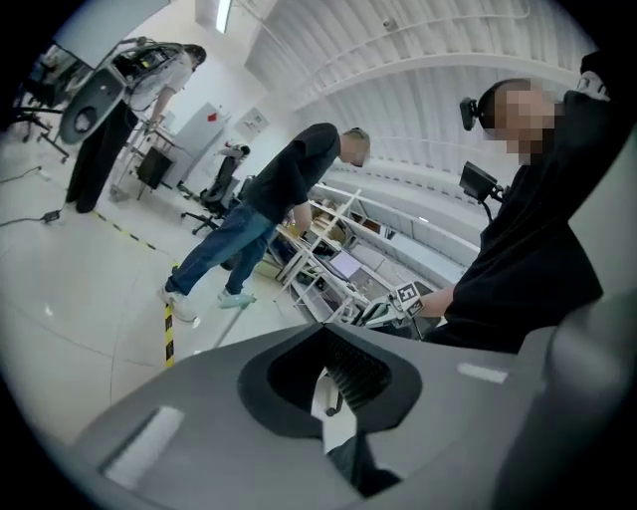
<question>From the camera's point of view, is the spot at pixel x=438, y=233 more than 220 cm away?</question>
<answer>Nope.</answer>
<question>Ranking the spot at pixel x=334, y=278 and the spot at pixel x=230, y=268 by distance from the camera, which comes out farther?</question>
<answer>spot at pixel x=230, y=268</answer>
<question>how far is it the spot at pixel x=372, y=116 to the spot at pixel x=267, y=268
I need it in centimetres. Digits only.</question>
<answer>289</answer>
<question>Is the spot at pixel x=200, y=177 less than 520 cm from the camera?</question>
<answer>Yep.</answer>
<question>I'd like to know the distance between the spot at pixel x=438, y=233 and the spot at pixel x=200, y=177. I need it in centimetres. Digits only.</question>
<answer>403</answer>
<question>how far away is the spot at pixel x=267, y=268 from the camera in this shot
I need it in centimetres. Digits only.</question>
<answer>211</answer>
